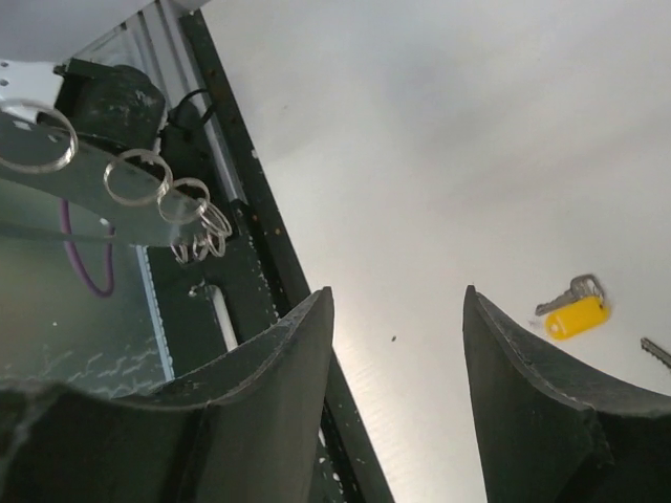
- The yellow key at (581, 314) is how far from the camera, in millimetres? Tell me briefly.
- Maybe 343 mm.
- Does the end effector have to travel left to line up with the yellow key at (581, 314)? Write 1 for yes and 0 for no.
- 0
